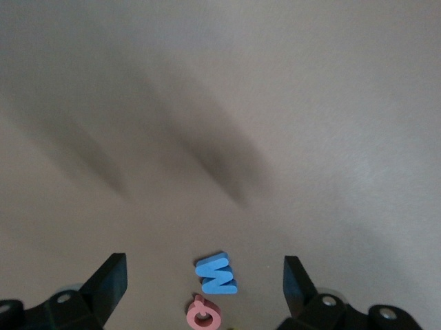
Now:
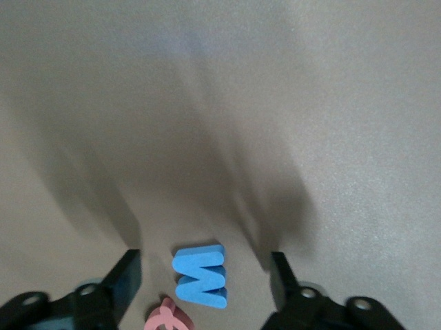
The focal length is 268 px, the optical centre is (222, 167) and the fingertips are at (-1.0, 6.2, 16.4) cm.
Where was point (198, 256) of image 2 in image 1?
[211, 263]
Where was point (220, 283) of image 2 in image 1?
[229, 277]
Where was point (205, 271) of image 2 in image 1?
[218, 271]
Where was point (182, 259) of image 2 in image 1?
[201, 267]
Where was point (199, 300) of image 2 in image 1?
[218, 291]
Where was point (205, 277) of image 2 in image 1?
[219, 275]
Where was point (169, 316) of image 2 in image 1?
[201, 306]
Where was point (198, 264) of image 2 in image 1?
[212, 268]
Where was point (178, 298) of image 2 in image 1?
[204, 293]
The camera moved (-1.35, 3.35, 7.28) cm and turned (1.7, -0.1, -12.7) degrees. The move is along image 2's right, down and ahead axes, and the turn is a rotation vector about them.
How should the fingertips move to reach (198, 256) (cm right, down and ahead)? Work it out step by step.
In image 1: (211, 263)
Lens distortion: small
With the camera's turn undone = (211, 263) rotated by (-1.7, 0.1, 12.7) degrees = (189, 267)
Shift in y = 267 - 256 = 11 px
Pixels from centre = 267 - 167 = 100 px
Depth = (focal length * move down - pixels from centre * move ahead) / shift = (268 * 3.35 - 100 * 7.28) / 11 = (897.8 - 728) / 11 = 169.8 / 11 = 15.4 cm
Right of the camera = (x - centre x) * depth / focal length = (198 - 222) * 15.4 / 268 = -1.4 cm
Down from the camera = (y - centre y) * depth / focal length = (256 - 167) * 15.4 / 268 = 5.1 cm
Offset = (right, down, depth) - fingertips = (-1.4, 5.1, 15.4) - (-1.0, 6.2, 16.4) = (-0.4, -1.1, -1.0) cm
Is that point where the fingertips would close? maybe
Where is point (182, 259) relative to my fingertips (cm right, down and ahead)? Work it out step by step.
In image 1: (201, 267)
Lens distortion: small
With the camera's turn undone = (201, 267) rotated by (-1.7, 0.1, 12.7) degrees = (179, 269)
Shift in y = 269 - 259 = 10 px
Pixels from centre = 269 - 167 = 102 px
Depth = (focal length * move down - pixels from centre * move ahead) / shift = (268 * 3.35 - 102 * 7.28) / 10 = (897.8 - 742.56) / 10 = 155.24 / 10 = 15.5 cm
Right of the camera = (x - centre x) * depth / focal length = (182 - 222) * 15.5 / 268 = -2.3 cm
Down from the camera = (y - centre y) * depth / focal length = (259 - 167) * 15.5 / 268 = 5.3 cm
Offset = (right, down, depth) - fingertips = (-2.3, 5.3, 15.5) - (-1.0, 6.2, 16.4) = (-1.3, -0.9, -0.9) cm
Is that point where the fingertips would close? yes
